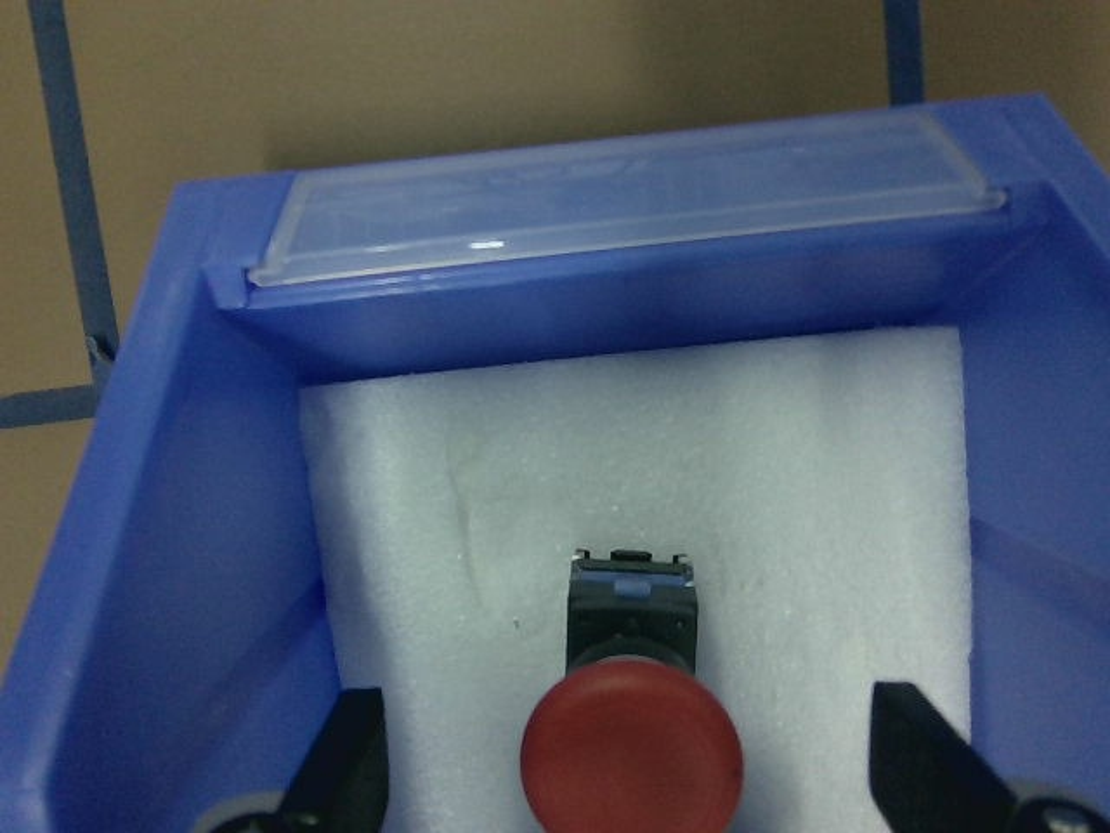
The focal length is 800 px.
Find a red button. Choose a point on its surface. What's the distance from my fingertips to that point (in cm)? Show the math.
Where the fingertips would meet: at (622, 708), depth ≈ 16.0 cm
Red button: at (630, 747), depth ≈ 13.7 cm
Forward = object depth - fingertip depth = 13.7 - 16.0 = -2.3 cm
Right of the fingertips ≈ 0.0 cm
Down from the fingertips ≈ -0.2 cm
Total distance = √(forward² + right² + down²) = √((-2.3)² + 0.0² + (-0.2)²) = 2.3 cm
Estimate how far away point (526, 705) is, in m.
0.215
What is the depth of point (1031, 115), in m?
0.178
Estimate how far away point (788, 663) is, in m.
0.214
